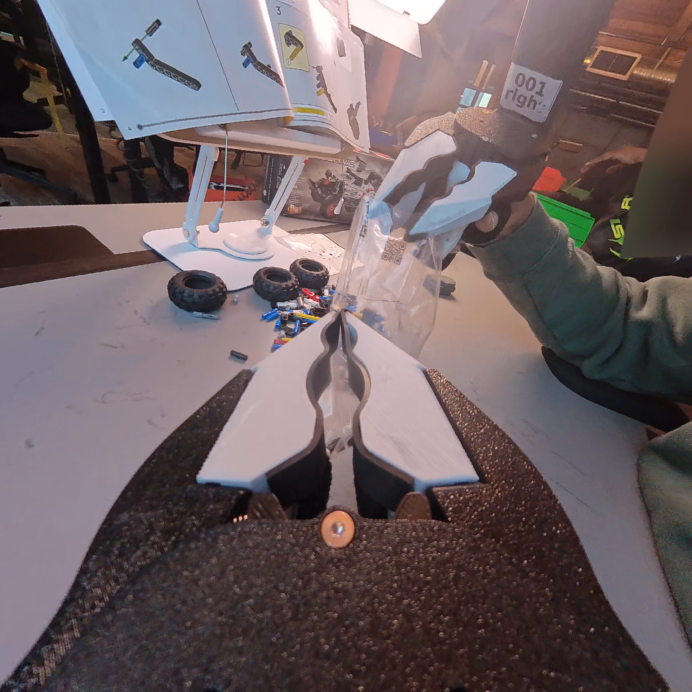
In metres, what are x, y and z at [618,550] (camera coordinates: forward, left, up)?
(0.230, -0.216, -0.162)

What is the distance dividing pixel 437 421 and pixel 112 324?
30.2cm

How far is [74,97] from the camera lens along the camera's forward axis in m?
1.31

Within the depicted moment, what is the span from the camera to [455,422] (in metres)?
0.08

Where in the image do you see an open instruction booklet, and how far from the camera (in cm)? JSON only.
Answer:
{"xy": [180, 63], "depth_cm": 22.1}

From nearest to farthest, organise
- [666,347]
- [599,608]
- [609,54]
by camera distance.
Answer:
[599,608], [666,347], [609,54]

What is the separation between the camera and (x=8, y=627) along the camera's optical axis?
0.12 meters

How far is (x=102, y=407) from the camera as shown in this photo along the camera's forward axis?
204 millimetres

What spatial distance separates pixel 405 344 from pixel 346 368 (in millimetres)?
41

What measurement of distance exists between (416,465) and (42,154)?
3391 millimetres

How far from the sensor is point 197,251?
1.287ft

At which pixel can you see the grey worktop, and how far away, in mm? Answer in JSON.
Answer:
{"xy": [93, 374], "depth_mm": 221}

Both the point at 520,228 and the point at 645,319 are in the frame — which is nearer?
the point at 520,228

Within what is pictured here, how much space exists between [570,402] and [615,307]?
12.5 centimetres

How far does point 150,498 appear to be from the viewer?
0.06m

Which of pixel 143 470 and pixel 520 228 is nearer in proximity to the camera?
pixel 143 470

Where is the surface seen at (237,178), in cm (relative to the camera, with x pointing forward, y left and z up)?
(207.3, 77.3, 119.5)

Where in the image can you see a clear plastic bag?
(389, 284)

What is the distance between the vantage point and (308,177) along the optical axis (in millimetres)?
567

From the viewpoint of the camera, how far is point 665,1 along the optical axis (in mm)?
3541
